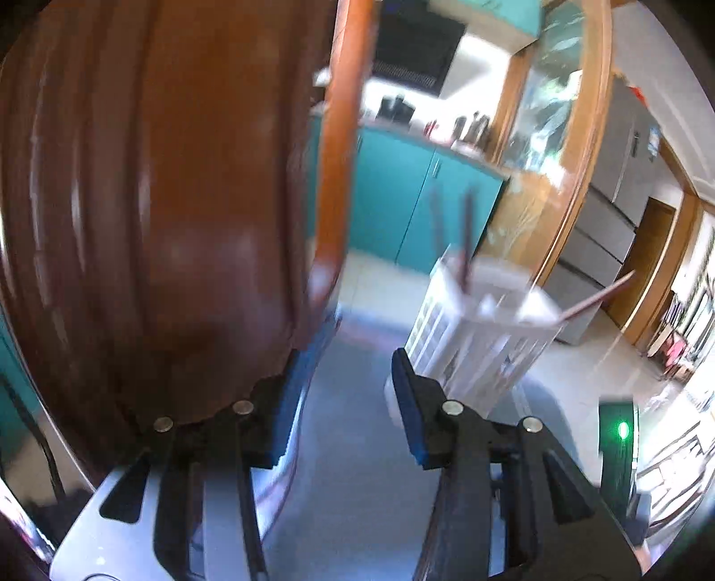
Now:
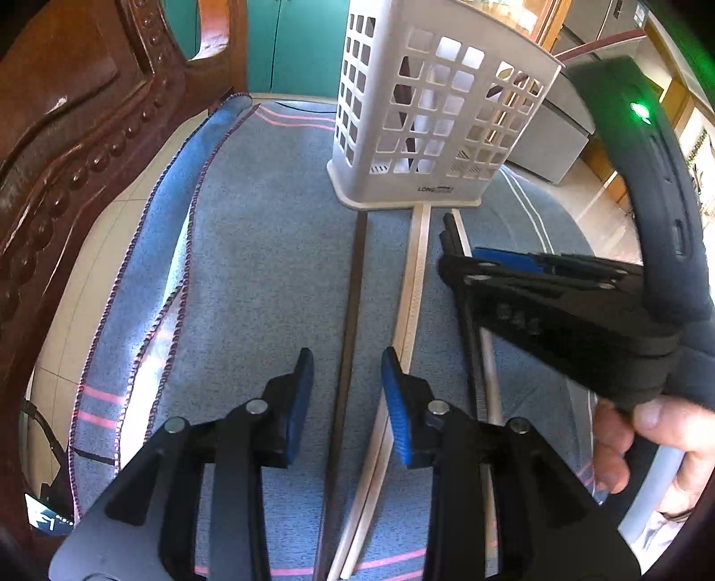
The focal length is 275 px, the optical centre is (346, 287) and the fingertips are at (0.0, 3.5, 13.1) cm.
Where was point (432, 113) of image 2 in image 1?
[462, 381]
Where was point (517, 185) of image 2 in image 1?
[521, 394]
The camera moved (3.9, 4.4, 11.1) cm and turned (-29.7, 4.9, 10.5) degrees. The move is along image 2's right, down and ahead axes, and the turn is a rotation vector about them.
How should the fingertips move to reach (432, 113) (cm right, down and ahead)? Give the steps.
Same point in image 1: (462, 381)
Lens distortion: too large to triangulate
Estimated depth ≈ 13.0 cm
Right of the camera ≈ 5.0 cm
Down from the camera ≈ -10.1 cm
Offset = (right, down, depth) − fingertips = (5.0, -10.1, 13.0) − (0.0, 3.5, 13.1) = (5.0, -13.6, -0.1) cm
Between the fingers? no
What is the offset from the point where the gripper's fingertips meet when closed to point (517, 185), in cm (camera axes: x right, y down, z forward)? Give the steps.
Same point in image 1: (521, 394)
Lens distortion: too large to triangulate
Estimated depth ≈ 24.4 cm
Right of the camera ≈ 18.8 cm
Down from the camera ≈ -11.3 cm
Offset = (right, down, depth) − fingertips = (18.8, -11.3, 24.4) − (0.0, 3.5, 13.1) = (18.8, -14.8, 11.3) cm
Between the fingers? no
